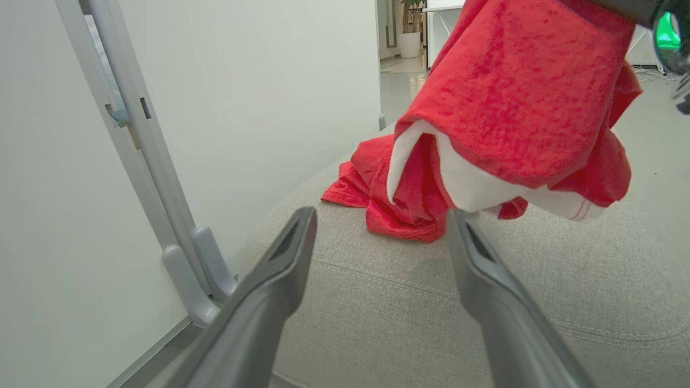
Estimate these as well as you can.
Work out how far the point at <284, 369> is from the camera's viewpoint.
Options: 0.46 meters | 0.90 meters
0.46 meters

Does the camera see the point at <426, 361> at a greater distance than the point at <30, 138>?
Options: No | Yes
No

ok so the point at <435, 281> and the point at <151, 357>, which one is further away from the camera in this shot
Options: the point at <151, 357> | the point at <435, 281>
the point at <151, 357>

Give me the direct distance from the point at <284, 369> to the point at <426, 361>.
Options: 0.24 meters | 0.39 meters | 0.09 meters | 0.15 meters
0.24 meters

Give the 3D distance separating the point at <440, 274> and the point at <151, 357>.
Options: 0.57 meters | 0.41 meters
0.57 meters

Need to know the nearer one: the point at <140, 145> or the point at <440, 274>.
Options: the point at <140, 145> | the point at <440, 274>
the point at <440, 274>

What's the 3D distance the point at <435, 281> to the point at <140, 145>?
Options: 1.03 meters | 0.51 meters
0.51 meters

